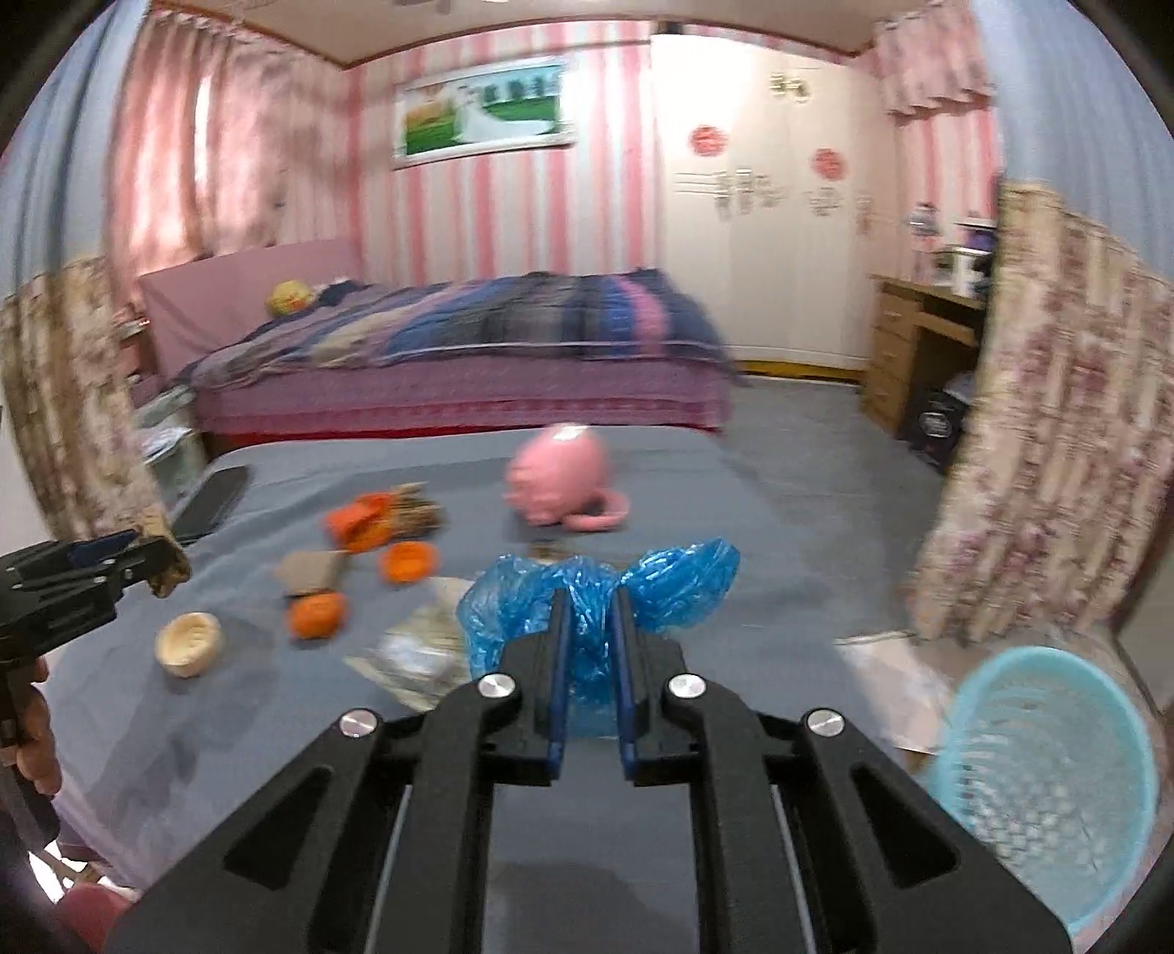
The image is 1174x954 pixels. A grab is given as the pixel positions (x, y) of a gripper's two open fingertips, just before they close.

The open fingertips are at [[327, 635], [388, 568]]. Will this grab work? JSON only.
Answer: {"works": false, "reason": "slips"}

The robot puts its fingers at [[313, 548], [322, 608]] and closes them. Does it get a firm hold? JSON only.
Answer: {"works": false, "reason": "finger_hits_object"}

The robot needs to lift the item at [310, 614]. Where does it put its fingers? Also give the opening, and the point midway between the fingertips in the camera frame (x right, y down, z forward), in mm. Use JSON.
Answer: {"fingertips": [[278, 604], [349, 589]], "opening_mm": 66, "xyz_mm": [-216, 91, 300]}

